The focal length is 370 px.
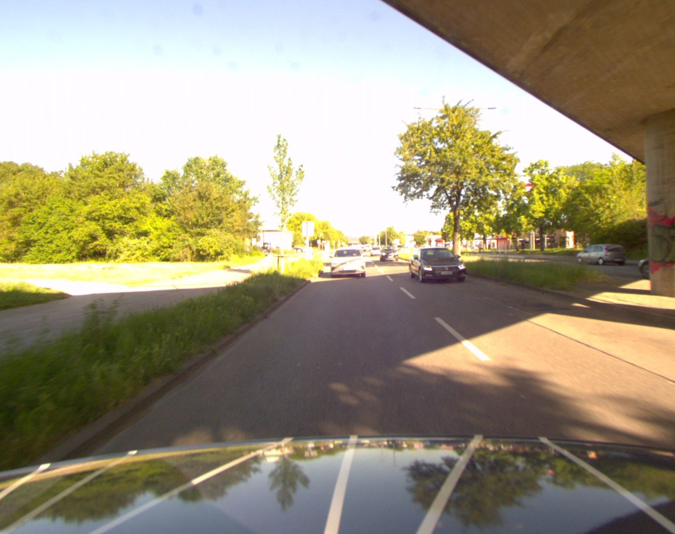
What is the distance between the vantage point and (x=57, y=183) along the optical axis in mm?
40878

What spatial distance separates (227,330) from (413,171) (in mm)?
18931

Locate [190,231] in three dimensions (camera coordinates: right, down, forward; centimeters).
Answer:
(-1460, -364, 3754)

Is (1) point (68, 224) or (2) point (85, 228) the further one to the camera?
(1) point (68, 224)

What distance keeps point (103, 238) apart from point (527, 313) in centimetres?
3610

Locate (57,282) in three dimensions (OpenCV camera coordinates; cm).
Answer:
(-1183, 62, 1633)

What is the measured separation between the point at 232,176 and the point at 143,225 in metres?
14.3

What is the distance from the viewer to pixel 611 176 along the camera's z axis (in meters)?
35.0

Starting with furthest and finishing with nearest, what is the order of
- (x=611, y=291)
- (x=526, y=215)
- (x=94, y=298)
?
(x=526, y=215) > (x=94, y=298) > (x=611, y=291)

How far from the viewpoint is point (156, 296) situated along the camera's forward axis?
1237cm

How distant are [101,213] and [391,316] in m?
33.8

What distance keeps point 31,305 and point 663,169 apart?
15735 millimetres

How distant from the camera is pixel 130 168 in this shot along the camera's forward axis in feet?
136

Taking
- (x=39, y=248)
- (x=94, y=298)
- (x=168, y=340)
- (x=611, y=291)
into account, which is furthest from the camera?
(x=39, y=248)

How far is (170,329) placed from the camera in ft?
20.5

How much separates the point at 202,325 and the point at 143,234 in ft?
110

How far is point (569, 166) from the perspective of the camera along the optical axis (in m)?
52.8

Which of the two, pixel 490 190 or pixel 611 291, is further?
pixel 490 190

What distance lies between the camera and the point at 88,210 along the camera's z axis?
34415 mm

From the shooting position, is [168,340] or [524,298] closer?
[168,340]

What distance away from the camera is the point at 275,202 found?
1705 cm

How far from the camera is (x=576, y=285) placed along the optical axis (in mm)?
11431

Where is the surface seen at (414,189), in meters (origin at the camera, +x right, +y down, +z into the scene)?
(5.89, -5.84, 27.38)
